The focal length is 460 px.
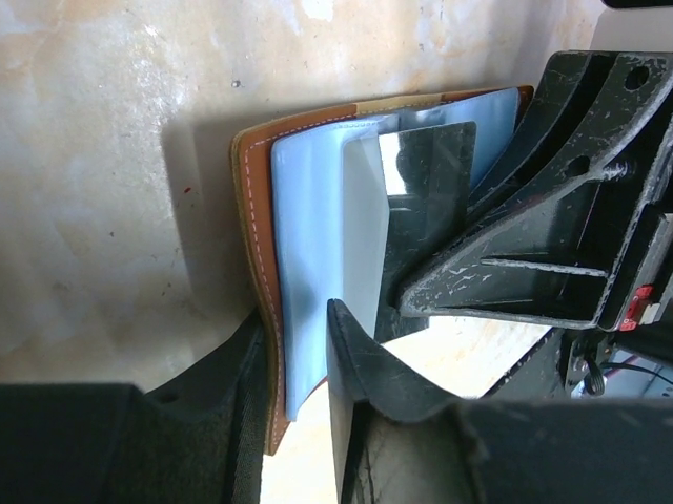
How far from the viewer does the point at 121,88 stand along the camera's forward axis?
0.101m

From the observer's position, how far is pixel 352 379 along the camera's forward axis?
0.087 meters

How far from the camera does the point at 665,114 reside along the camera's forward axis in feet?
0.523

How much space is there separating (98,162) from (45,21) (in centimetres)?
3.0

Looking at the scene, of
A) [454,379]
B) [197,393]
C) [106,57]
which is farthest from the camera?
[454,379]

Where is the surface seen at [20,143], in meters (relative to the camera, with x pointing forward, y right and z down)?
(0.090, -0.067, -0.023)

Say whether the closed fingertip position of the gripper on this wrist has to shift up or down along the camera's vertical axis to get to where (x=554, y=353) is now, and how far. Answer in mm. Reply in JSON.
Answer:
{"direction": "down", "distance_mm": 62}

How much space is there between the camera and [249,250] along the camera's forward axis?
12.6 cm

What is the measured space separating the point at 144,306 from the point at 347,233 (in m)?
0.069

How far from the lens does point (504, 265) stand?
0.182 metres

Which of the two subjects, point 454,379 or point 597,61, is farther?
point 454,379

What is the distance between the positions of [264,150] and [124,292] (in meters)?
0.053

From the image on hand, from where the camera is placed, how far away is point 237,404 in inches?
3.03

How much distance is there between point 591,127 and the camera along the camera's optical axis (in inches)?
6.63

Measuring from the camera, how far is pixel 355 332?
4.53 inches

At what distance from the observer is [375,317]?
0.582 feet

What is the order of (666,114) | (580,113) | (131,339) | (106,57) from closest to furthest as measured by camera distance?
(106,57) → (131,339) → (666,114) → (580,113)

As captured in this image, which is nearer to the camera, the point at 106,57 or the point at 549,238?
the point at 106,57

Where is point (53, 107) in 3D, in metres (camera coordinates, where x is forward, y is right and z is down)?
(0.092, -0.061, -0.031)

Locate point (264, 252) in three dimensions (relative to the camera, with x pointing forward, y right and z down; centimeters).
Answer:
(12.8, -2.1, 0.0)

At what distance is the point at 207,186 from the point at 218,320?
4.3 cm

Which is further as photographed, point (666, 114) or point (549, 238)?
point (549, 238)

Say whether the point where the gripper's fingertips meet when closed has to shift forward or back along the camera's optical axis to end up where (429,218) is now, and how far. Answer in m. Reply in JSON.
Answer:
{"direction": "forward", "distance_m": 0.024}

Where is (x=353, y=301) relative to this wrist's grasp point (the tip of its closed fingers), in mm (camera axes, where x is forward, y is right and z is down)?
(19, 18, -1)

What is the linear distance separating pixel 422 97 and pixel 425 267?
0.063 m

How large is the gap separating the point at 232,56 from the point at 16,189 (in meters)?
0.062

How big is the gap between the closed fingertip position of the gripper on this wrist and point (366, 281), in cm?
3.0
